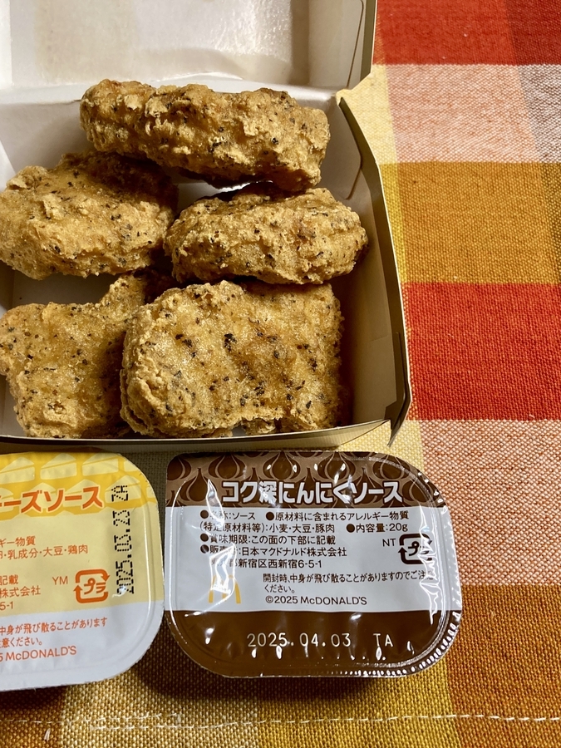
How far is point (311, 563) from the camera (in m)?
0.17
